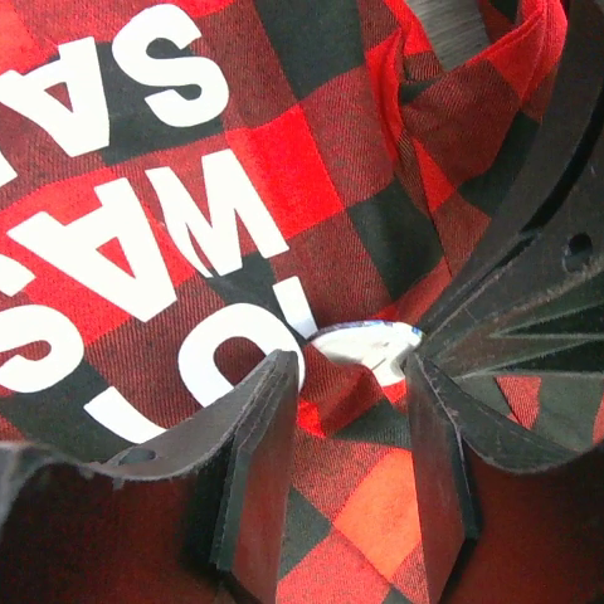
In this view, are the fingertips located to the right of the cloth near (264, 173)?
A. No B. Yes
B
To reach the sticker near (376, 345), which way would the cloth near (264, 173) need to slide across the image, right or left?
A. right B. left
A
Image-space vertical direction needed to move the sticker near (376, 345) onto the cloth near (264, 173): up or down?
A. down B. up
B
